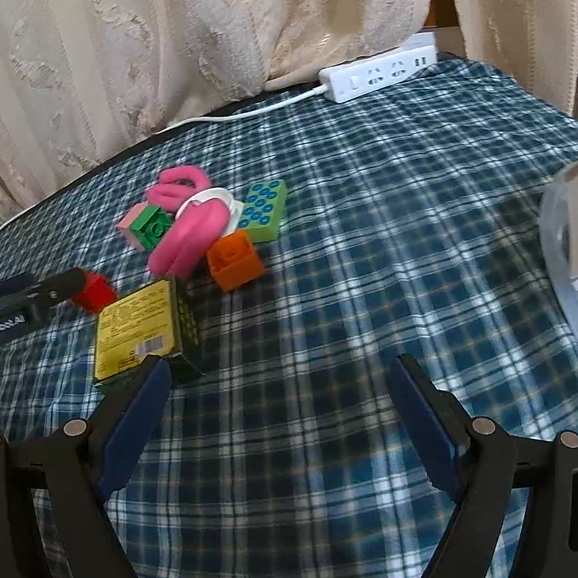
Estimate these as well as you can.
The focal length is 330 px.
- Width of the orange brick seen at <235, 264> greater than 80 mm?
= no
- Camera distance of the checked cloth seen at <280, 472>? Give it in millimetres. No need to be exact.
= 140
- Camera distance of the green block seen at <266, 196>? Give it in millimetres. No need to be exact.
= 265
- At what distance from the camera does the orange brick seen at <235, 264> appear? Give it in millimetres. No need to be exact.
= 212
